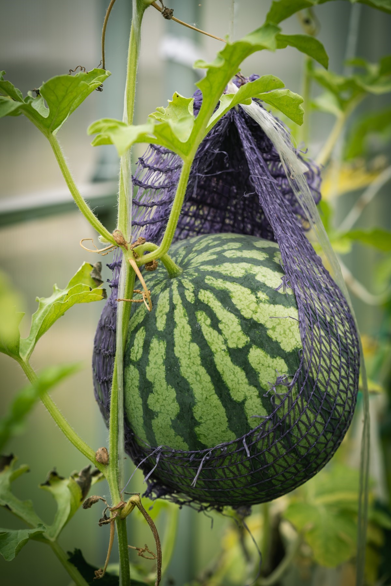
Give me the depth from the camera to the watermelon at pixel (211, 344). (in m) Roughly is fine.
Around 0.52m.
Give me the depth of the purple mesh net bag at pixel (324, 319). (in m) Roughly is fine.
Around 0.55m.
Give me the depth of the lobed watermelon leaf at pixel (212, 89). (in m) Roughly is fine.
Around 0.48m.
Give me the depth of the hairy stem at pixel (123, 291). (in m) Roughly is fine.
Around 0.53m.
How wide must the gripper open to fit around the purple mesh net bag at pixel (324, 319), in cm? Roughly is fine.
Best guess: 20cm.
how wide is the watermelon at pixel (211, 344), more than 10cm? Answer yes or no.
Yes.
